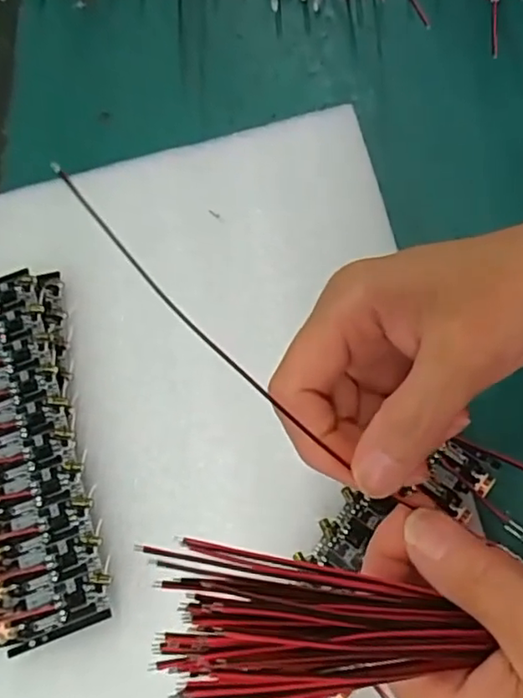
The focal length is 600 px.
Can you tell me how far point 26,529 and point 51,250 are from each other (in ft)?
0.448

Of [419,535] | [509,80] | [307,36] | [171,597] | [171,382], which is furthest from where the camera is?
[307,36]

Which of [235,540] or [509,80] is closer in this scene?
[235,540]

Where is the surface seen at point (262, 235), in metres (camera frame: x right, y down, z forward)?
(0.002, -0.055, 0.302)

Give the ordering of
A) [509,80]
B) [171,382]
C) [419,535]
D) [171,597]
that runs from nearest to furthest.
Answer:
[419,535]
[171,597]
[171,382]
[509,80]

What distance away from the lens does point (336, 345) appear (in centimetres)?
16.9

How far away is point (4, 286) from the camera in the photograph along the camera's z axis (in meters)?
0.302

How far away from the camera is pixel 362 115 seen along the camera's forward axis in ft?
1.063

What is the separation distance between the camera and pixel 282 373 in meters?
0.174

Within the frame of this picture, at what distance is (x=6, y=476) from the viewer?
0.267m

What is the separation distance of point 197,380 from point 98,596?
0.097m

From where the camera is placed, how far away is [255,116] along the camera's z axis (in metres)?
0.340

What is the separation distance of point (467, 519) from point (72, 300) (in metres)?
0.207

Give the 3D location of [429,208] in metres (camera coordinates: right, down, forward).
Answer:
(0.085, -0.070, 0.299)

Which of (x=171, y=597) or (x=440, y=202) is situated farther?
(x=440, y=202)

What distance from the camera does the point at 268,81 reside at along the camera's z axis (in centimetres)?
34.5

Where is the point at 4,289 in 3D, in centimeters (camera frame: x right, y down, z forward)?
(-11.8, -2.7, 30.1)

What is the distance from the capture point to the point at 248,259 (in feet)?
0.977

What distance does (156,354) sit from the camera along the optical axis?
28.6 centimetres

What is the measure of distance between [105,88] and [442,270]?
0.271 meters

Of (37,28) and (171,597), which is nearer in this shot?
(171,597)

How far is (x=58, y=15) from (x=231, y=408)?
0.282 meters

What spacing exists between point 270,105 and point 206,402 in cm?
17.4
